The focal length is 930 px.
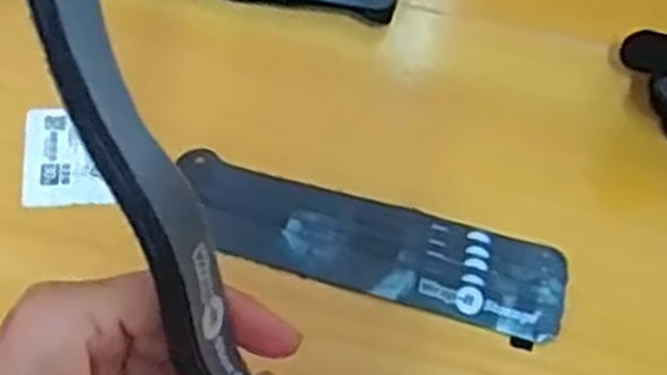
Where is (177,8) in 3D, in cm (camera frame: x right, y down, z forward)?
(-8.7, -9.9, 51.1)

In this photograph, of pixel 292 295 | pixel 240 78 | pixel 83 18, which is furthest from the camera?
pixel 240 78

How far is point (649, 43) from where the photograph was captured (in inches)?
20.72

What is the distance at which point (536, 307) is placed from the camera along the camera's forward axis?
0.466 metres

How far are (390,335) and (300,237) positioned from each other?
0.066 metres

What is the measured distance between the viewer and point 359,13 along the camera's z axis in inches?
20.83

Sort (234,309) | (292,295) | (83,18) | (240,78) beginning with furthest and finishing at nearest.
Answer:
(240,78)
(292,295)
(234,309)
(83,18)

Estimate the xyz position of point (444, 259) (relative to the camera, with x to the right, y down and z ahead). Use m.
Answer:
(0.054, 0.036, 0.472)

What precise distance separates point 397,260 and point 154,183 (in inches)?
9.45

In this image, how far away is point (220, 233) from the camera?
45.9 centimetres

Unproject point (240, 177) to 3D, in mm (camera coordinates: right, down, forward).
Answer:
(-48, -5, 478)

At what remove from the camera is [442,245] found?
0.475 metres

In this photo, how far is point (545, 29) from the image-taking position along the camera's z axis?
542mm

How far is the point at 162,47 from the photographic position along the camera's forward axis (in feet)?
1.634

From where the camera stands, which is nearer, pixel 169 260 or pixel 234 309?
pixel 169 260

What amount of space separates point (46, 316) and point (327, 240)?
0.233 metres

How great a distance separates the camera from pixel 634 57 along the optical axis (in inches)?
20.91

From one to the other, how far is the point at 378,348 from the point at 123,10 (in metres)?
0.226

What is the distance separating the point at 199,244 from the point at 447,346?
220 mm

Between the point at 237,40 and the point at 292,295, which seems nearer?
the point at 292,295

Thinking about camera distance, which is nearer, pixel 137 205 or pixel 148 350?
pixel 137 205

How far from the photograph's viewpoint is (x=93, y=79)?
9.24 inches
